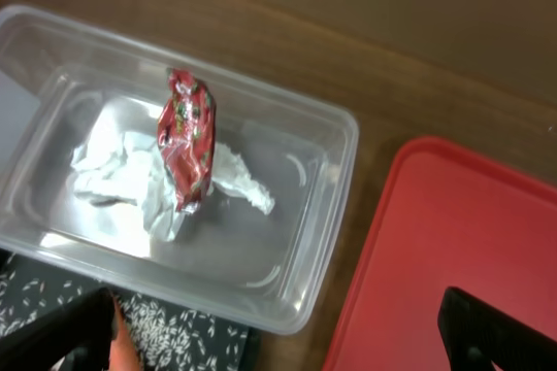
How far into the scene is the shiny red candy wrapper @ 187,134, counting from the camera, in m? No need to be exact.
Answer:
0.31
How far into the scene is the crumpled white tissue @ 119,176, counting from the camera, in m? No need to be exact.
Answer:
0.33
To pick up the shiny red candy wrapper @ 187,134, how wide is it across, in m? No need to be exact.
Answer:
0.05
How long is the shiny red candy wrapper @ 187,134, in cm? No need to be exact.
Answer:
12
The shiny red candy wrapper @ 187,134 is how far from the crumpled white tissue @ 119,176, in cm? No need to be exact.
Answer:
8
